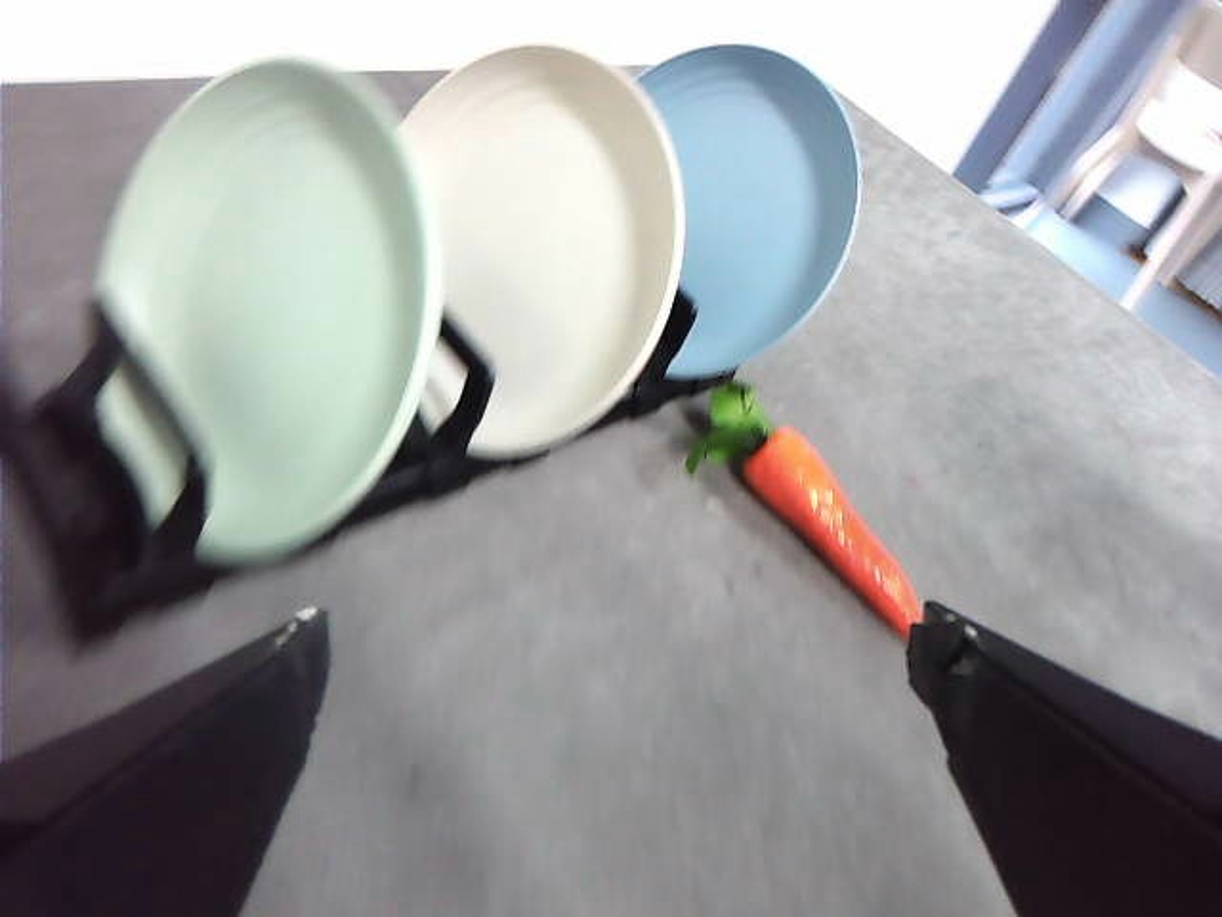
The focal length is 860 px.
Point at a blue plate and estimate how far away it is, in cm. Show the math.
Pixel: (764, 190)
Edges: (742, 45), (771, 344)
Apparent span = sqrt((771 - 742)^2 + (344 - 45)^2) = 300 px
Real span: about 18.0 cm
Depth = focal length * real span / apparent span = 860 * 18.0 / 300 = 51.6 cm
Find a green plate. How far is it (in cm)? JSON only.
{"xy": [268, 306], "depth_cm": 38.3}
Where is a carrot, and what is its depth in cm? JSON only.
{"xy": [827, 522], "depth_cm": 48.8}
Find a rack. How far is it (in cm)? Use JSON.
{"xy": [113, 556], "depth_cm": 35.2}
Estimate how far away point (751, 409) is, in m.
0.52
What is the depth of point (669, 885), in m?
0.35
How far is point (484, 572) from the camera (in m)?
0.42
